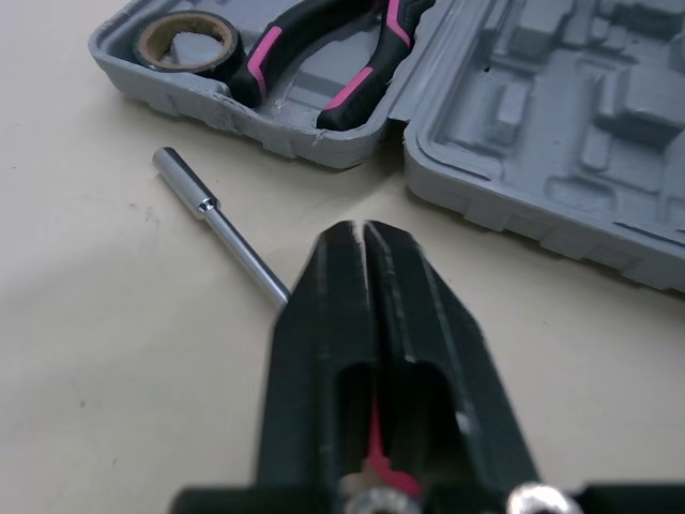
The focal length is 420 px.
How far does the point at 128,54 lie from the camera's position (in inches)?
6.54

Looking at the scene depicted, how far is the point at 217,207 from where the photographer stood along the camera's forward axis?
0.15 meters

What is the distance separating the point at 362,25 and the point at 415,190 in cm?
9.3

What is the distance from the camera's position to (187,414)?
117mm

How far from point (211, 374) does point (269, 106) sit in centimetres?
9.8

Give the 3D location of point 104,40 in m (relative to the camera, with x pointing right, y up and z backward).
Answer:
(-0.092, 0.083, -0.160)

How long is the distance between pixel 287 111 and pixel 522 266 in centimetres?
10.0

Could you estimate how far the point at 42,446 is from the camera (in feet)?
0.37

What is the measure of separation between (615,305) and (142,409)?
0.14 meters

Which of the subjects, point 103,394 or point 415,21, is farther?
point 415,21

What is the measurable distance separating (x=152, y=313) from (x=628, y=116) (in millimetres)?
176

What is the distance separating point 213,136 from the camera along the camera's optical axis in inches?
6.65

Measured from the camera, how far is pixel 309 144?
5.62 inches

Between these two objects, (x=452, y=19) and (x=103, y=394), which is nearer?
(x=103, y=394)

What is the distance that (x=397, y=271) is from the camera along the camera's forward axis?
0.230 ft

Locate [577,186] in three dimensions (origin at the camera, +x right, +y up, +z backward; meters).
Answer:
(0.081, 0.024, -0.143)

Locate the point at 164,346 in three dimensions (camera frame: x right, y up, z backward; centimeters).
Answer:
(-5.4, -2.7, -12.7)

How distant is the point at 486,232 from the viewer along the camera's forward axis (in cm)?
14.3

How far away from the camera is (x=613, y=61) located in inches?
7.07

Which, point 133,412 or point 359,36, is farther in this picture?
point 359,36

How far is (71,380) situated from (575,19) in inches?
9.80
